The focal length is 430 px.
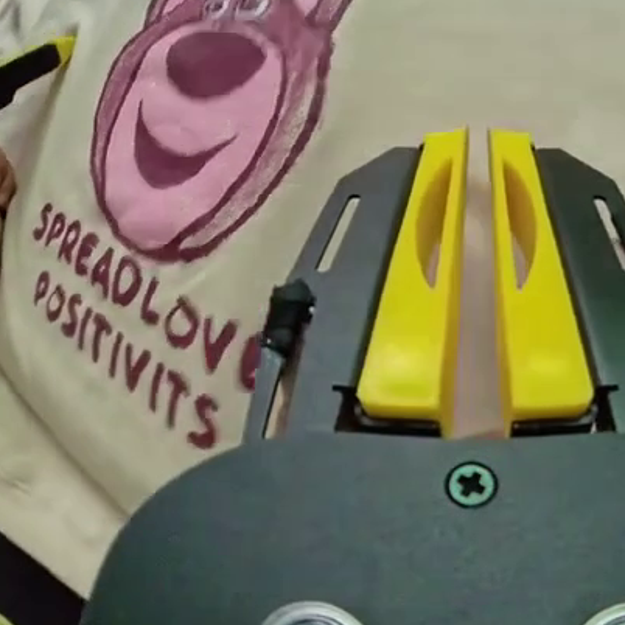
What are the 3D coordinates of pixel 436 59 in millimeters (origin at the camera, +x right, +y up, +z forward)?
(50, 109, 162)

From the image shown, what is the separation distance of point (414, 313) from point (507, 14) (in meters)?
0.159

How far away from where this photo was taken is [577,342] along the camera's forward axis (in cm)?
6.4

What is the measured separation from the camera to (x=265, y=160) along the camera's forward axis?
20.4 centimetres

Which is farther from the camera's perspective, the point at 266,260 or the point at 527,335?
the point at 266,260

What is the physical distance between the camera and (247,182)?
8.20 inches

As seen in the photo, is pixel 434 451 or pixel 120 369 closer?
pixel 434 451

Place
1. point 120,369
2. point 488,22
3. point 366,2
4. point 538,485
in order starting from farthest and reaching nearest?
point 120,369 > point 366,2 > point 488,22 > point 538,485

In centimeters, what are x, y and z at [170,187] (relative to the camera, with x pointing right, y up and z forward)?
(-8.0, 6.1, 23.3)

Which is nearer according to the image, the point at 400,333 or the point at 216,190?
the point at 400,333

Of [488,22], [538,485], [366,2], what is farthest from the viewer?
[366,2]

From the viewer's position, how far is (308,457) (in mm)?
62

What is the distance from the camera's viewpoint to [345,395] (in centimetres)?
7.3

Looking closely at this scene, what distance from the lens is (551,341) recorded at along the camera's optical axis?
0.214ft

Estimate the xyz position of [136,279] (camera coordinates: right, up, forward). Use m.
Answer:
(-0.099, 0.012, 0.244)

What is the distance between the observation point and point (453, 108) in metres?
0.160

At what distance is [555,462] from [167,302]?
0.211 metres

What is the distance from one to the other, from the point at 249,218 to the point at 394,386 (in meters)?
0.153

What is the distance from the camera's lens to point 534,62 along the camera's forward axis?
0.141m

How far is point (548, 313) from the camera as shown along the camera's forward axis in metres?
0.068

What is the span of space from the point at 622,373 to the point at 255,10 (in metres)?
0.251

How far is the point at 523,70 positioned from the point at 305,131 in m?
0.104

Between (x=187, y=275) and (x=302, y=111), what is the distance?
100mm
